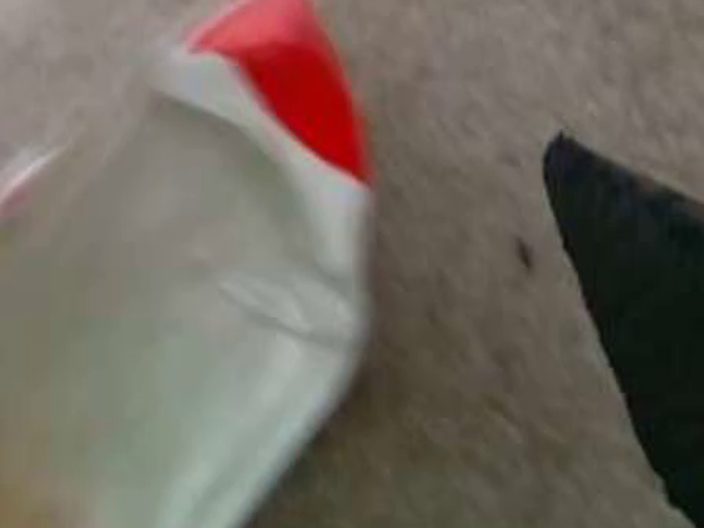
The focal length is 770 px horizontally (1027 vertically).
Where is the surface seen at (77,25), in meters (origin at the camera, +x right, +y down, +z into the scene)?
(-0.120, -0.078, 0.316)

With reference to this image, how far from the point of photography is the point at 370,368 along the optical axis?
0.192 metres

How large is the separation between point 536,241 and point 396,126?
51 mm

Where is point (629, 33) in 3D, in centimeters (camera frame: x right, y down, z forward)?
(7.6, -4.9, 22.9)

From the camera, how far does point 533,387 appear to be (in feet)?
0.592

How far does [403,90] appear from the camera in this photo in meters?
0.238

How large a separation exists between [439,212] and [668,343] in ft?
0.344

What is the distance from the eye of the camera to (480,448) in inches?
6.92

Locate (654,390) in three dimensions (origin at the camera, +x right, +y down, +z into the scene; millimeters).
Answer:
(39, 12, 113)

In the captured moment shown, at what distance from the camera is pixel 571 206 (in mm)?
129

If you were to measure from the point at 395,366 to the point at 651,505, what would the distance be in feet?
0.185

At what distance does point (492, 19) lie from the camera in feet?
0.807

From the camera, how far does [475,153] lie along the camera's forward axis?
22.0 centimetres

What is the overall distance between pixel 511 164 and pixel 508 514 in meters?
0.076

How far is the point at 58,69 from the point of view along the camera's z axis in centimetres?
30.3

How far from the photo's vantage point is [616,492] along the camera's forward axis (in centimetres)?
16.5
